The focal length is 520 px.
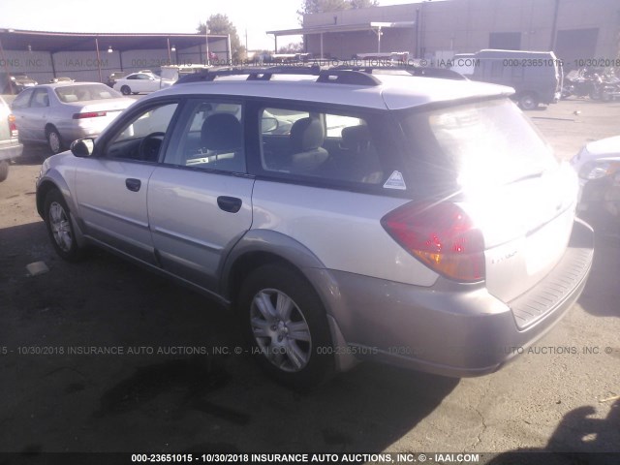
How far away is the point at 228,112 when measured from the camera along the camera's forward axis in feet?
11.6

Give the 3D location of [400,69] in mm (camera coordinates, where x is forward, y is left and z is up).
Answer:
(3752, -652, 1175)

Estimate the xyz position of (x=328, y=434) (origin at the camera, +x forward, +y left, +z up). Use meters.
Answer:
(2.83, -0.10, -1.10)

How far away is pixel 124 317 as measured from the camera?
165 inches

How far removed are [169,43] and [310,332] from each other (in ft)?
153

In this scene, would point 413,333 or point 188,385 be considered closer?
point 413,333

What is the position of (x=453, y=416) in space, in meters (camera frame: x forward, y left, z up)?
(2.96, -0.82, -1.04)

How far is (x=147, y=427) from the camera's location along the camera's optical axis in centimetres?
289

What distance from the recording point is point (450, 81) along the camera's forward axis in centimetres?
318

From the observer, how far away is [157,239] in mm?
3949

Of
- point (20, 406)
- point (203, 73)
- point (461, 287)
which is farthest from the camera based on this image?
point (203, 73)

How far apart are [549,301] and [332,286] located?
1.19 m

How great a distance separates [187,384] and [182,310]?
1095 millimetres

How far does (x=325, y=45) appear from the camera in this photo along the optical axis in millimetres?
49125

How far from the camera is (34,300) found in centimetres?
449

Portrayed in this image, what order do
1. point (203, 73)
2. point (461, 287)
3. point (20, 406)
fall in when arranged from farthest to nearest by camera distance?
point (203, 73) > point (20, 406) > point (461, 287)

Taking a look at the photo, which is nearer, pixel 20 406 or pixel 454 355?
pixel 454 355

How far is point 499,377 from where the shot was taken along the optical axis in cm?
332

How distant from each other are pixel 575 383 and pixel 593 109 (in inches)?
856

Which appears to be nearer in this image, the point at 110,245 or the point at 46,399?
the point at 46,399

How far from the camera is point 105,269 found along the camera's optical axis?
16.9 feet

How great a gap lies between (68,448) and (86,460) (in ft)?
0.53

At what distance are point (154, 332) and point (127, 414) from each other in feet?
3.26
